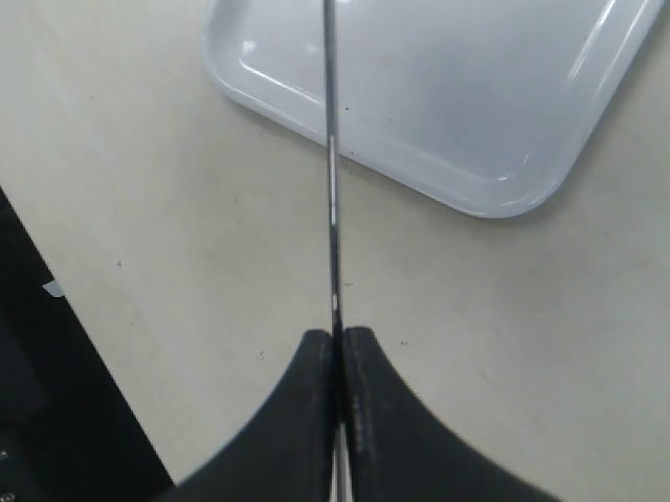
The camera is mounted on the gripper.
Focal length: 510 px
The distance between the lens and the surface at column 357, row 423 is 78 millimeters.
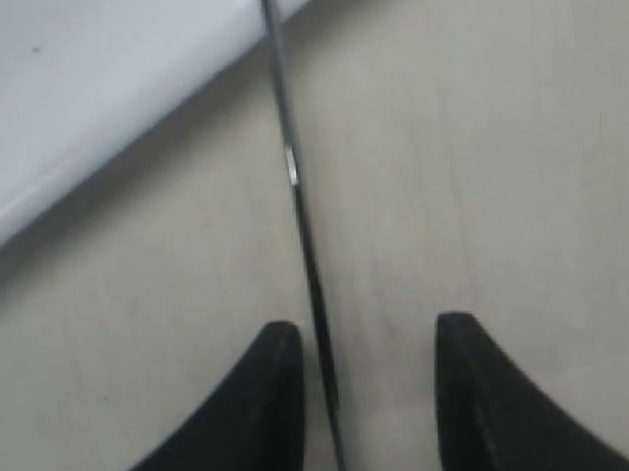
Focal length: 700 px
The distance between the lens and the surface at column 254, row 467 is 77 millimeters.
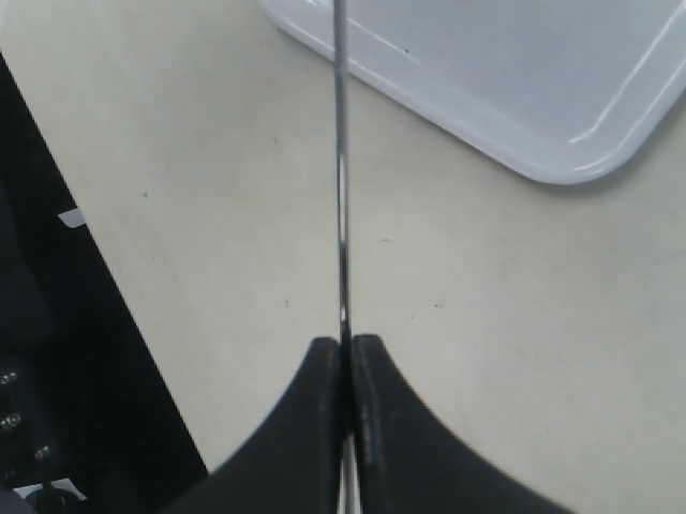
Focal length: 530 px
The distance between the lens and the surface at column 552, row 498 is 239 millimeters.
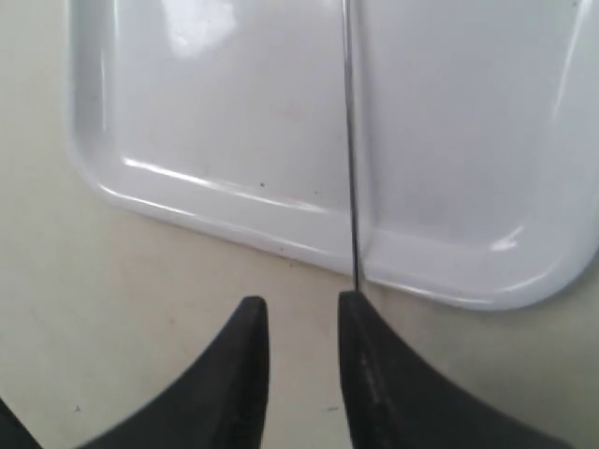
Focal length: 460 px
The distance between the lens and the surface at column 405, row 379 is 76 millimeters.
